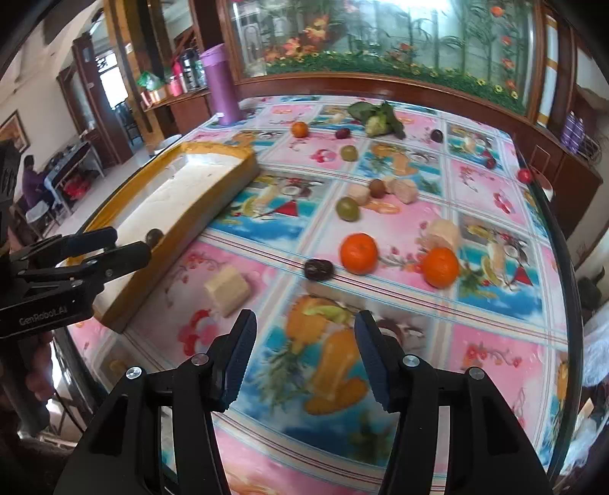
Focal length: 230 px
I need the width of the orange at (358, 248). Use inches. 1.3 in
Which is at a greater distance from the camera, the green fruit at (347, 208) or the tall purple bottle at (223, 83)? The tall purple bottle
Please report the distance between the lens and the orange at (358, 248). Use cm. 18.9 cm
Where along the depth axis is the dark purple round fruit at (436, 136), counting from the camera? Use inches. 13.7 in
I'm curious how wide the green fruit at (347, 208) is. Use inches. 1.0 in
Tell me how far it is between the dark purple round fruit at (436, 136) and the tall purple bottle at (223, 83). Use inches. 19.1 in
